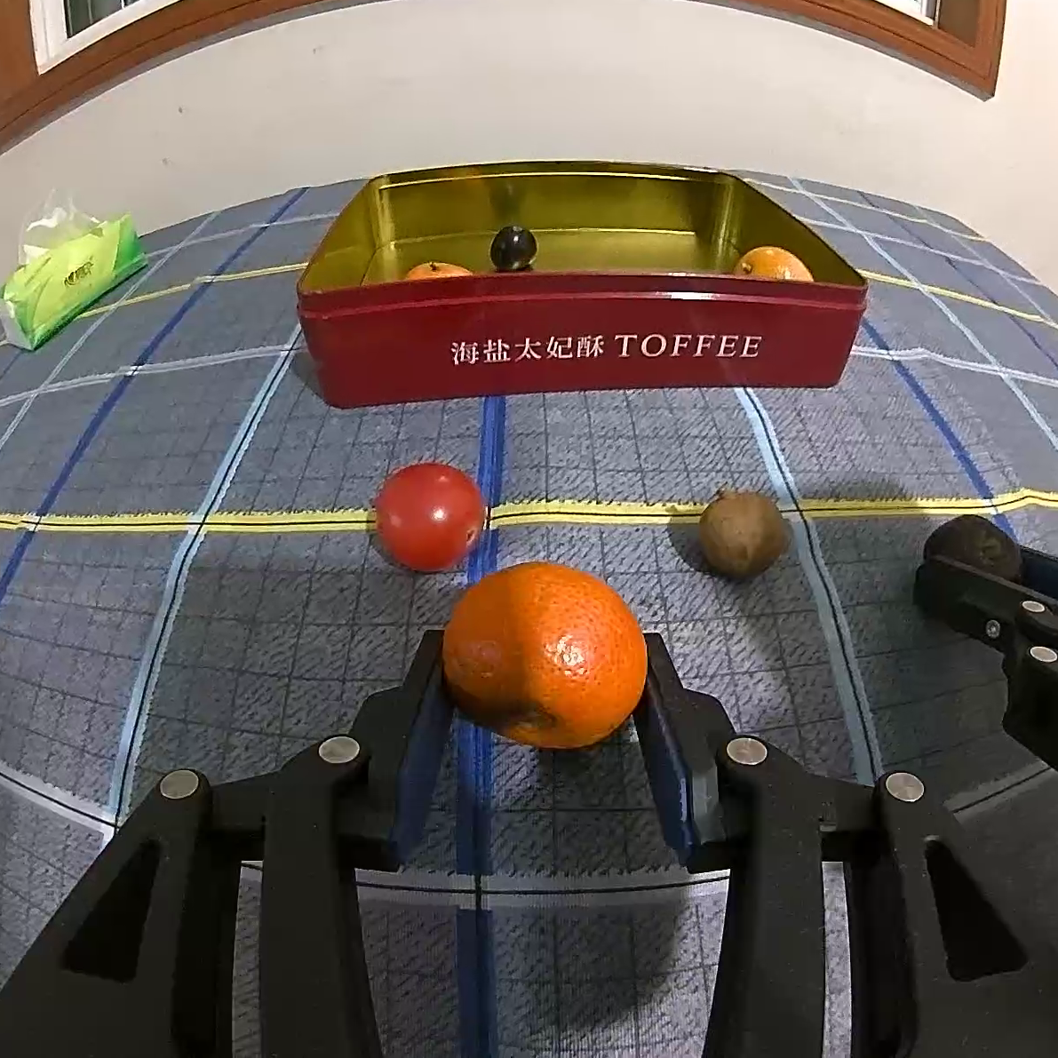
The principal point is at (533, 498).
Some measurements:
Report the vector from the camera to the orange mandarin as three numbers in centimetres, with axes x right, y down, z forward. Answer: [0.1, 2.5, 9.1]
